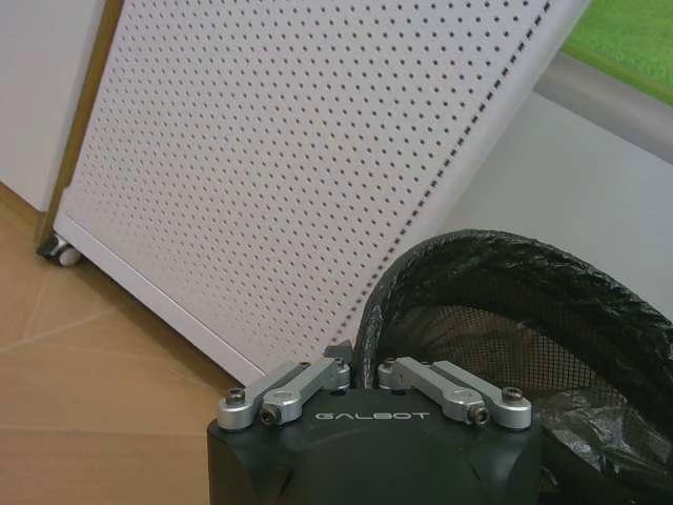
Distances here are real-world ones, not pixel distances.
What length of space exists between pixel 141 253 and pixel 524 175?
741mm

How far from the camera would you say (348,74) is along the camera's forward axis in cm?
53.4

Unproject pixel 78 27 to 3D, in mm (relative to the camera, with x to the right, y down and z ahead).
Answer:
(-417, -373, 663)

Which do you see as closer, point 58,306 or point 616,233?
point 58,306

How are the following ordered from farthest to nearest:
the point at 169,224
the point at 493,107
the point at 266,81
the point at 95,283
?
the point at 95,283 → the point at 169,224 → the point at 266,81 → the point at 493,107

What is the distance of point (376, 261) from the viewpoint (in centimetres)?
56.6

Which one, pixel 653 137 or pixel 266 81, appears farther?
pixel 653 137

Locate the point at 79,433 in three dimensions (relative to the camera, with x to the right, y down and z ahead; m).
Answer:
(-0.327, 0.221, 0.522)

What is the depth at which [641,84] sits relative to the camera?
0.741 meters

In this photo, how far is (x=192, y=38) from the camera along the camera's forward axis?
60.5 centimetres

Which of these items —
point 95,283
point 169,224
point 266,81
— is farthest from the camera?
point 95,283

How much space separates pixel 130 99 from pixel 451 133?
50.7 cm

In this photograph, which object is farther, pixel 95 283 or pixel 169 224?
pixel 95 283

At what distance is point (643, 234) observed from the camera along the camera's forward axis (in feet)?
2.589

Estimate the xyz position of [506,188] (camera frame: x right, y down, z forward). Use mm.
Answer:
(346, -145, 847)

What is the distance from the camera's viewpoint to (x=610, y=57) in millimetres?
747

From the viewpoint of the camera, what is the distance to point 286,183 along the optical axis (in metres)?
0.595

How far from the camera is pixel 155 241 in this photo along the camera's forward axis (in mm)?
701

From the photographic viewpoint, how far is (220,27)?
587 mm

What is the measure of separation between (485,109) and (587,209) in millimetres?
448

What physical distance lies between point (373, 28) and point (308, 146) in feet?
0.549

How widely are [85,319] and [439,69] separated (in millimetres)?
671

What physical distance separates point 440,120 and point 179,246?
0.452 meters
